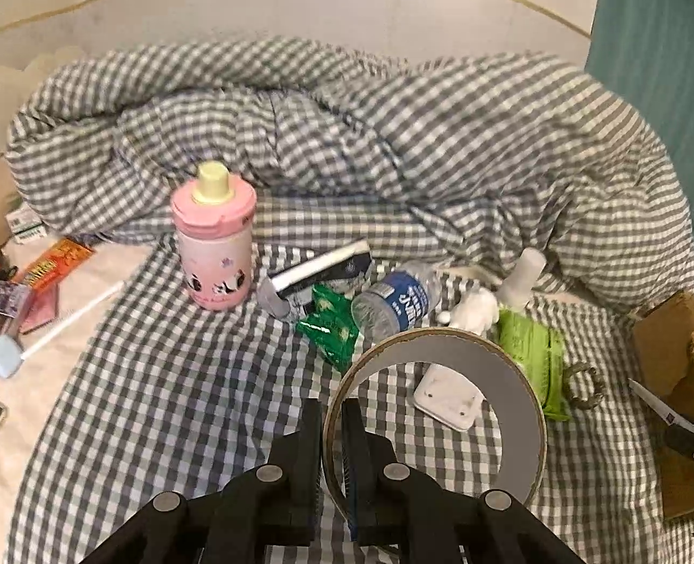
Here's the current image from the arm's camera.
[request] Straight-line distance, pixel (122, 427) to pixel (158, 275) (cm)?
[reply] ~19.9cm
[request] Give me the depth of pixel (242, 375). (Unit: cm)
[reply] ~29.4cm
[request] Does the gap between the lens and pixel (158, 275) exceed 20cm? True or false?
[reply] true
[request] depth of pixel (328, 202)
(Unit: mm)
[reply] ~414mm
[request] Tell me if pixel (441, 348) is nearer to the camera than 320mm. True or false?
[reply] true
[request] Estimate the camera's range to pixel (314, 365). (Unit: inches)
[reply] ~12.4in
